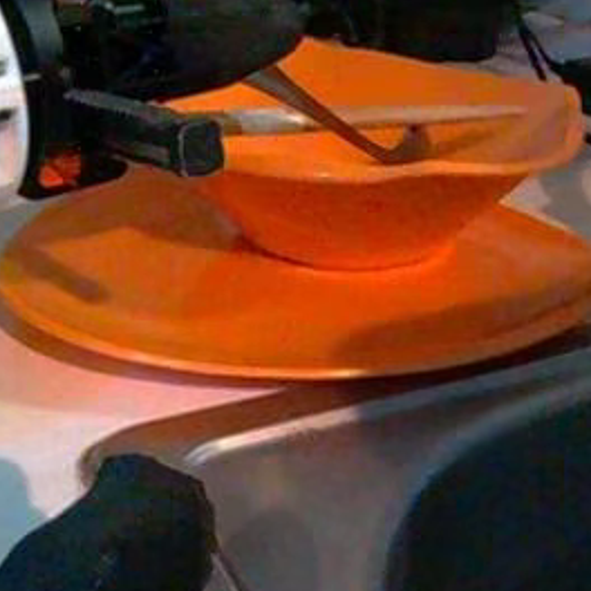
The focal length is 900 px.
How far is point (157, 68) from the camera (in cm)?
23.1
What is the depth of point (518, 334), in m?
0.303
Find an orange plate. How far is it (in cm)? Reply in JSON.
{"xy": [173, 292], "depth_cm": 32.4}
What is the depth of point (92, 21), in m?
0.211
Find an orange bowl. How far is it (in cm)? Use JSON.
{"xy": [348, 209], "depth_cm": 30.6}
